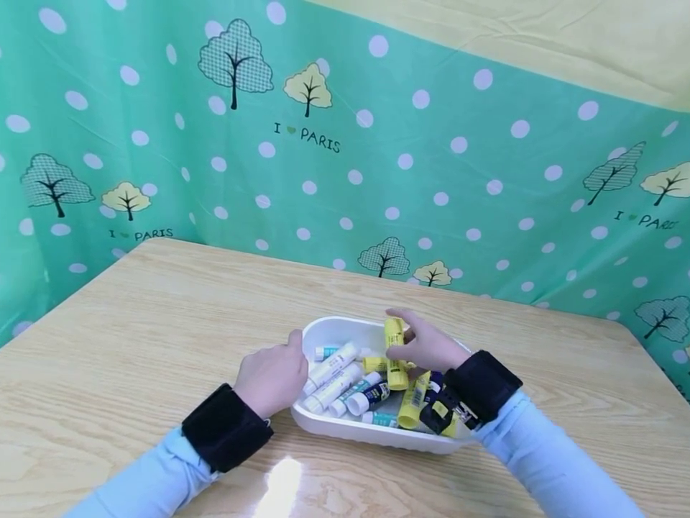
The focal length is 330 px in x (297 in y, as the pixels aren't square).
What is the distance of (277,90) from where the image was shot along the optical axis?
1.714 ft

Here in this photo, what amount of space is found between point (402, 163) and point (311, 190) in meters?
0.168

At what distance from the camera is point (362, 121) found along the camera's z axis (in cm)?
50.8

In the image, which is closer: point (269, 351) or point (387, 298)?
point (269, 351)

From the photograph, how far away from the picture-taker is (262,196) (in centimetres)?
61.4

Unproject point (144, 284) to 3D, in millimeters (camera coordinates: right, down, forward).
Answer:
(-324, 46, 572)

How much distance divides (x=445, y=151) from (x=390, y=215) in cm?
14.9

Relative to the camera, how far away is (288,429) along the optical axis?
403mm

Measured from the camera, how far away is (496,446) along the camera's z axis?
0.957 feet

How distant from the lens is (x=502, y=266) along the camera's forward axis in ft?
2.070

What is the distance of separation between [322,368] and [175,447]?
18.6cm

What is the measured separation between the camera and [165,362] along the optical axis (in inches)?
17.95

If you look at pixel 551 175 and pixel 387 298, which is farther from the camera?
pixel 387 298

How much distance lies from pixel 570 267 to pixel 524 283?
0.294 ft

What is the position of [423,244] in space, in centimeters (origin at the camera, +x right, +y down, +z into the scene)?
(15.0, -3.0, 62.9)

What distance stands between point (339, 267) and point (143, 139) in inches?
16.37

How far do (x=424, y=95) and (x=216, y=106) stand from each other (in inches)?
12.56

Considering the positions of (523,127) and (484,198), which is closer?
(523,127)

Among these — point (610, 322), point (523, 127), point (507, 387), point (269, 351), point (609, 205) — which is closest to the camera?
point (507, 387)

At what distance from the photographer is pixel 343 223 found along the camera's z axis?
62.5 centimetres

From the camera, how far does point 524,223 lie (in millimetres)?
567

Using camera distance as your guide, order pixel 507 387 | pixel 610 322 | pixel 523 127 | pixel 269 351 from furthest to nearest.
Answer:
1. pixel 610 322
2. pixel 523 127
3. pixel 269 351
4. pixel 507 387

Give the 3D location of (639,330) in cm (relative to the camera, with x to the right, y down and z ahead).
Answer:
(61.5, 16.6, 65.2)
